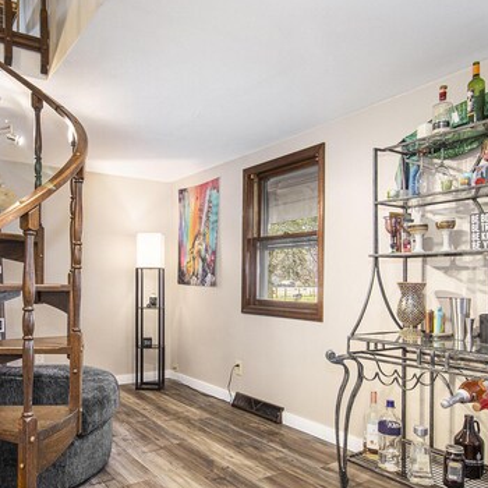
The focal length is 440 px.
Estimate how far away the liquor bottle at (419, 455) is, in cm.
214.3
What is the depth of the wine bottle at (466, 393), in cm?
190.1
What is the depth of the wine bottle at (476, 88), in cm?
204.9
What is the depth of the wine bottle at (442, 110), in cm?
219.1
